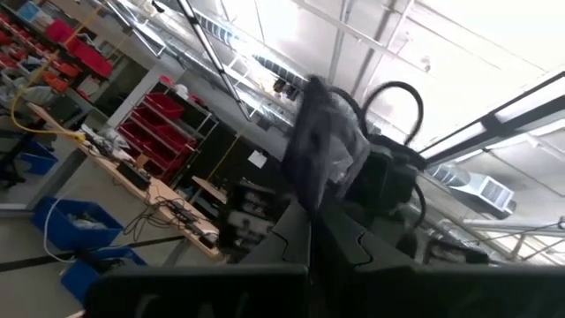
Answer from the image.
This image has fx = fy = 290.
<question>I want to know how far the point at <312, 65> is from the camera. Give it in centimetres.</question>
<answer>405.4 cm.</answer>
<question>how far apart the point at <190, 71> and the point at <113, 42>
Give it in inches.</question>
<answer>55.8 in.</answer>
